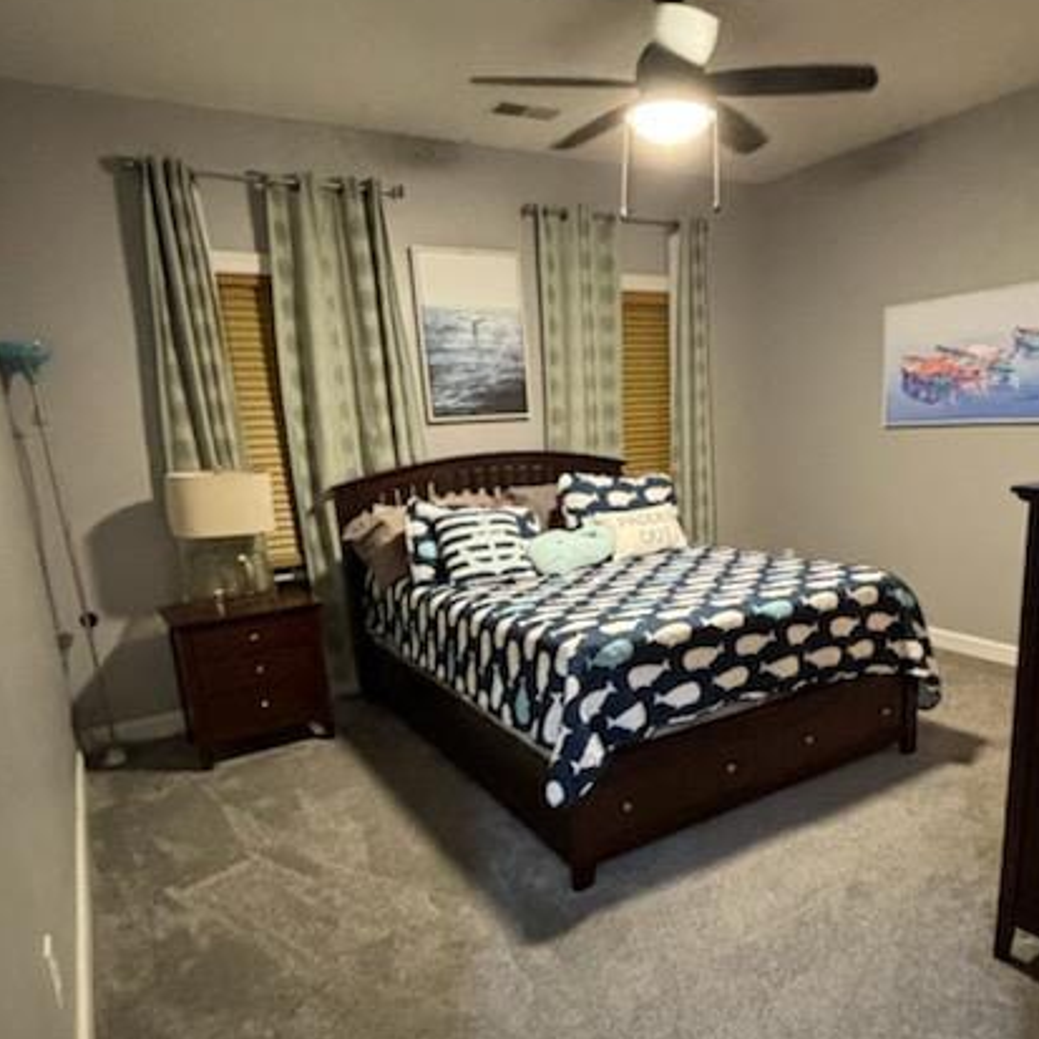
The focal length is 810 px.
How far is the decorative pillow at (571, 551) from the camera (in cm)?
372.5
